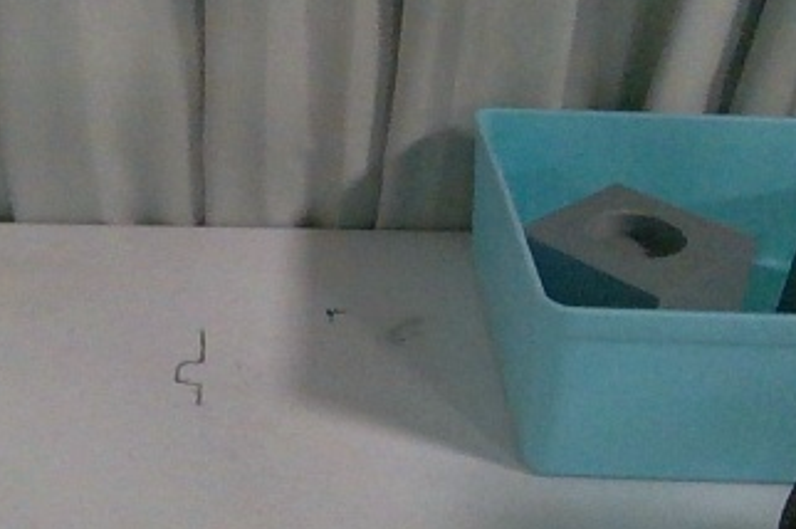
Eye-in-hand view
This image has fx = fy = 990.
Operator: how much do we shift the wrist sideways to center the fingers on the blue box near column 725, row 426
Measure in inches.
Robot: It comes to 8.0 in right.
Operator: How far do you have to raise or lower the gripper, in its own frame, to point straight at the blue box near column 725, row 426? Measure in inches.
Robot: Move the gripper 8.5 in down.
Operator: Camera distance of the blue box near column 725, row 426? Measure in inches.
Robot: Approximately 17.9 in.
